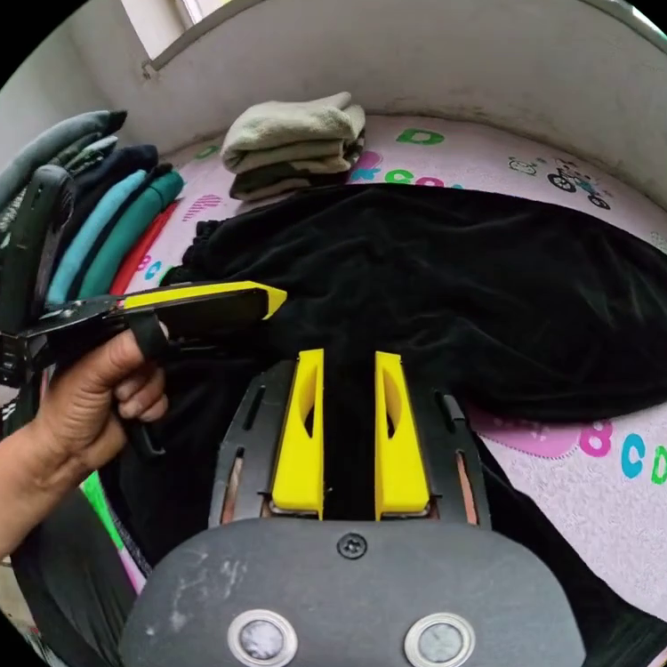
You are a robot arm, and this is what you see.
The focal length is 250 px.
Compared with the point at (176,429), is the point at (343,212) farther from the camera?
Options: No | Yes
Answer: Yes
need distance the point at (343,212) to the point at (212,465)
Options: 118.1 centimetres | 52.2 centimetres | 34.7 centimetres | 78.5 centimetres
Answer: 34.7 centimetres
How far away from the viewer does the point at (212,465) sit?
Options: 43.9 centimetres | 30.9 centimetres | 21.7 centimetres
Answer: 21.7 centimetres
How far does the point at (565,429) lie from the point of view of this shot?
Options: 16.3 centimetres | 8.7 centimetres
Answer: 16.3 centimetres
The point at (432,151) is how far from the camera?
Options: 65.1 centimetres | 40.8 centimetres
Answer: 40.8 centimetres
